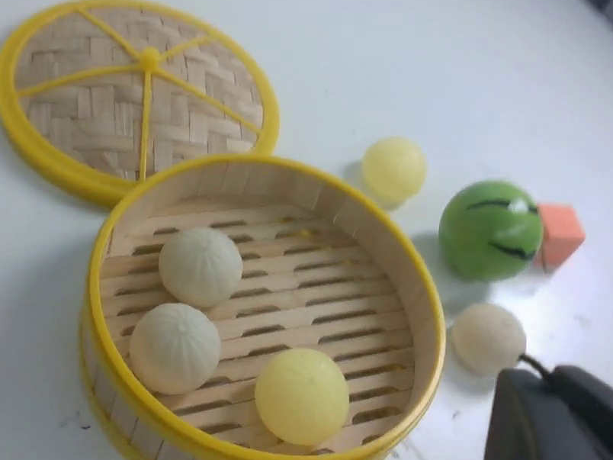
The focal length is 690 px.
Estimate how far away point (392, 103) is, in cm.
65.7
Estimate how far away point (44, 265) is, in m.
0.452
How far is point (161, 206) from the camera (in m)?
0.464
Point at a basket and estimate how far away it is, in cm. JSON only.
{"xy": [334, 297], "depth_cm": 47.0}
